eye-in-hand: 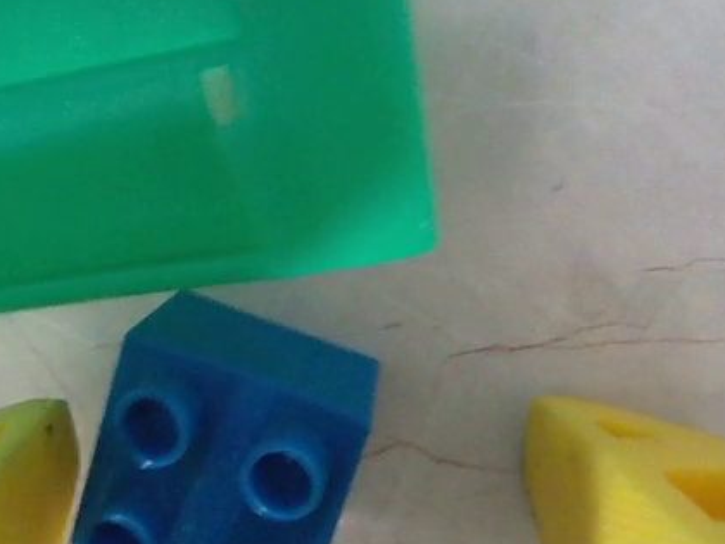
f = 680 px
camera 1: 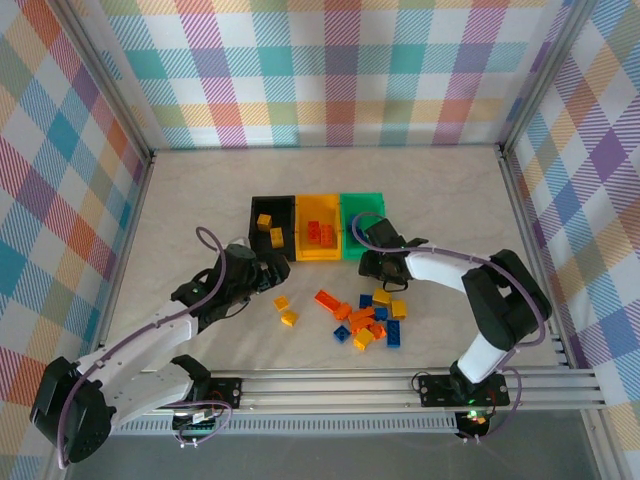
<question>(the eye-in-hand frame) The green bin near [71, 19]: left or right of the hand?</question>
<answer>left</answer>
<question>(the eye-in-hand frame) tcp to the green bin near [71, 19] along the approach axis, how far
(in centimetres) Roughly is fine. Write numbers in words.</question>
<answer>three centimetres</answer>
